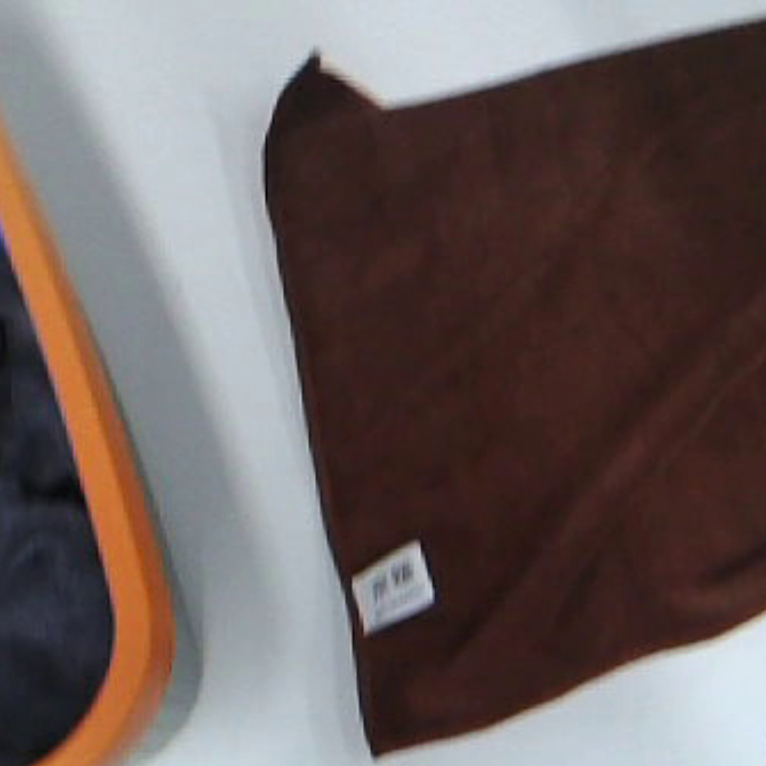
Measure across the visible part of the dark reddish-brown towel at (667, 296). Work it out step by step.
True size: about 27.2 cm
Edges: (620, 53), (731, 626)
Apparent size = sqrt((731 - 620)^2 + (626 - 53)^2) = 584 px
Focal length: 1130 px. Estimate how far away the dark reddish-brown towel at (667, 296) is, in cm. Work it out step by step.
Distance from the camera = focal length * true size / apparent size = 1130 * 27.2 / 584 = 52.6 cm
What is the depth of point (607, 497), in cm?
46.4
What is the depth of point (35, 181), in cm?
52.3
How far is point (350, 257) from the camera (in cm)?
51.1
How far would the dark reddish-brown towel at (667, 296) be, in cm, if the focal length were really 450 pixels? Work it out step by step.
Distance from the camera = focal length * true size / apparent size = 450 * 27.2 / 584 = 21.0 cm
